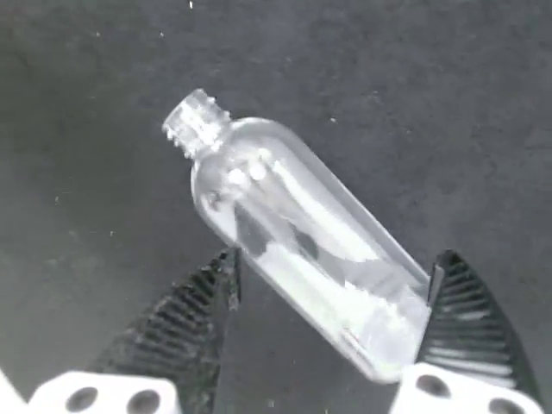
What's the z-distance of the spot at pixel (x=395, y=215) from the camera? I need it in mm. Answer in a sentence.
The spot at pixel (x=395, y=215) is at a depth of 154 mm.
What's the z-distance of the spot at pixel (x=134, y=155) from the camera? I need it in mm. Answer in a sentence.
The spot at pixel (x=134, y=155) is at a depth of 151 mm.
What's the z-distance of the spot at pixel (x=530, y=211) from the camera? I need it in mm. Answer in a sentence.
The spot at pixel (x=530, y=211) is at a depth of 150 mm.
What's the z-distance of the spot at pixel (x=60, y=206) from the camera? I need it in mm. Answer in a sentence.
The spot at pixel (x=60, y=206) is at a depth of 162 mm.
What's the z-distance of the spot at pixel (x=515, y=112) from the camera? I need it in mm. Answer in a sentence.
The spot at pixel (x=515, y=112) is at a depth of 135 mm.
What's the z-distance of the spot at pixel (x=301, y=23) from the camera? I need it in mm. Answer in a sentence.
The spot at pixel (x=301, y=23) is at a depth of 127 mm.
